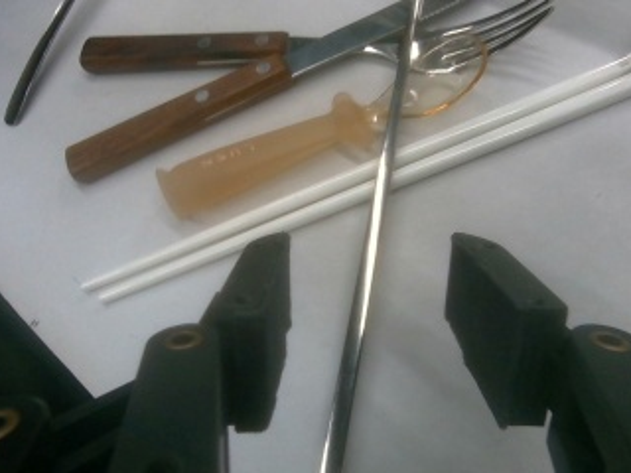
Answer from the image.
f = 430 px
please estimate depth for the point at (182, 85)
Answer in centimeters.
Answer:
19.5
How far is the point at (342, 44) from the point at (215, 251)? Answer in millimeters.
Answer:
100
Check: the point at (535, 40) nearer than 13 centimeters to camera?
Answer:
No.
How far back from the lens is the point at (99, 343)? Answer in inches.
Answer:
6.0
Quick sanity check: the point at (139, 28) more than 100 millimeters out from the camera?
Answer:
Yes.
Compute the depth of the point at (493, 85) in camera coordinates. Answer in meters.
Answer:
0.167
